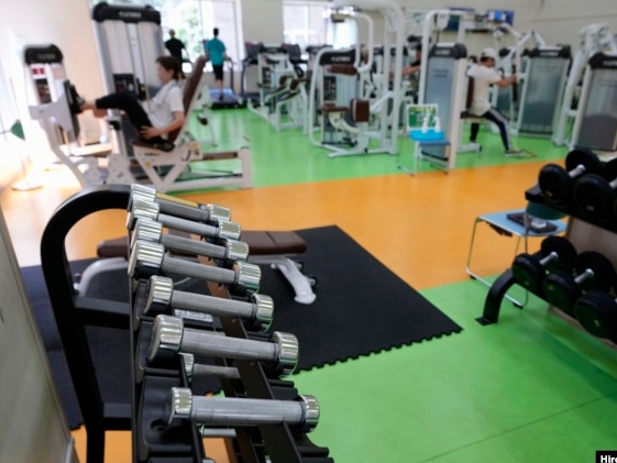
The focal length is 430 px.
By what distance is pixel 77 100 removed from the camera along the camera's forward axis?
415cm

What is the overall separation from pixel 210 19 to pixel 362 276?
1027 cm

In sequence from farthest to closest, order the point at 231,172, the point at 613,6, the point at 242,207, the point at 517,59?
the point at 613,6 → the point at 517,59 → the point at 231,172 → the point at 242,207

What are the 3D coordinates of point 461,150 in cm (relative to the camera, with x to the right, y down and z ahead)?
(241, -128, 669)

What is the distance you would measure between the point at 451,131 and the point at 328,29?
8.14 meters

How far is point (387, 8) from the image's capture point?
18.3ft

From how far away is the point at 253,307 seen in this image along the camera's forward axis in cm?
75

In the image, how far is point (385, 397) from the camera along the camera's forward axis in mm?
1968

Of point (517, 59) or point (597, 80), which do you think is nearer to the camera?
point (597, 80)

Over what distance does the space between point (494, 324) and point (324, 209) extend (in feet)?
7.09

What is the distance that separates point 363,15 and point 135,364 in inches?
243

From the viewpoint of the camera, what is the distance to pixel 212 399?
1.73 feet

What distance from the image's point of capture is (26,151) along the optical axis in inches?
223

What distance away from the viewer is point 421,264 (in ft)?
10.5

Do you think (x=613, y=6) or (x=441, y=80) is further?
(x=613, y=6)

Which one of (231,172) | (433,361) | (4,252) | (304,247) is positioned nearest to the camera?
(4,252)

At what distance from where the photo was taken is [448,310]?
104 inches

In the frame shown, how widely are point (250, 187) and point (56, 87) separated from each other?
2647 millimetres

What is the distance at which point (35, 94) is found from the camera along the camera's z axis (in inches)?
204

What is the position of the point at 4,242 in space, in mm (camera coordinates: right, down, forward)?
(-732, 26, 1079)

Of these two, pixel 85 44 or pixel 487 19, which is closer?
pixel 85 44

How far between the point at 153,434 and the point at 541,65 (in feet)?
27.5

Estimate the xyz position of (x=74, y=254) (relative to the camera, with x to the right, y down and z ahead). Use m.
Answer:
(-1.80, 0.18, 3.41)
